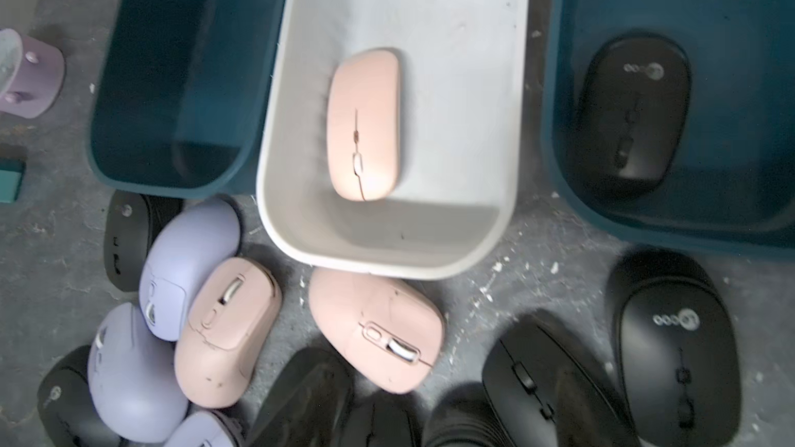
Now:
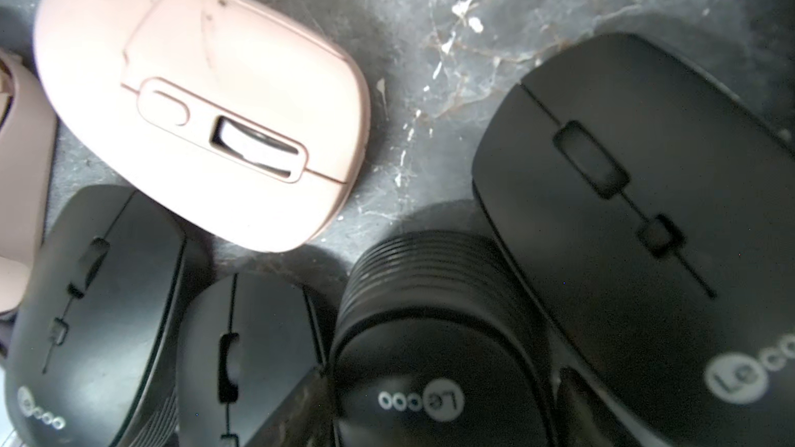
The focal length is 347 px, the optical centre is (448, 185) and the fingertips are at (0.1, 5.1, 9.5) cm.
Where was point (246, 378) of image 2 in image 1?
out of view
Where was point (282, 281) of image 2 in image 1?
[397, 408]
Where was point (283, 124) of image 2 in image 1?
[413, 341]
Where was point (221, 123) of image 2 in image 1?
[390, 340]
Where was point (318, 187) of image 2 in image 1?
[422, 367]
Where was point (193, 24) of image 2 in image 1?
[386, 301]
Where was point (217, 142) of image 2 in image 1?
[388, 347]
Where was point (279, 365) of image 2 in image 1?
out of view
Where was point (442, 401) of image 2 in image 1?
out of view
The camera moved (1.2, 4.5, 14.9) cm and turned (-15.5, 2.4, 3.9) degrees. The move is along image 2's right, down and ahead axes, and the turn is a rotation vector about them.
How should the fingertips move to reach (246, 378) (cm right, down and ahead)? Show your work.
Same point in image 1: out of view, so can't triangulate
Depth ≈ 10.0 cm
Right of the camera ≈ -5.8 cm
Down from the camera ≈ 5.2 cm
From the fingertips = (right, down, depth) - fingertips = (-5.8, 5.2, 10.0) - (0.1, 5.1, 9.5) = (-5.9, 0.1, 0.5) cm
If I closed now, would that point be between the fingertips? no
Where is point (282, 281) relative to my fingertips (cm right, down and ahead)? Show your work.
Same point in image 1: (397, 408)
Lens distortion: small
Corrected for the turn = (397, 408) rotated by (15.5, -2.4, -3.9) degrees = (400, 296)
Parallax in x = 400 - 282 = 118 px
Pixels from centre = 400 - 448 = -48 px
Depth = (focal length × move right - pixels from centre × move ahead) / parallax = (347 × 1.2 - (-48) × 14.9) / 118 = (416.4 - (-715.2)) / 118 = 1131.6 / 118 = 9.6 cm
Right of the camera ≈ -4.6 cm
Down from the camera ≈ 2.5 cm
From the fingertips = (right, down, depth) - fingertips = (-4.6, 2.5, 9.6) - (0.1, 5.1, 9.5) = (-4.7, -2.6, 0.1) cm
If I closed now, would that point be between the fingertips? no
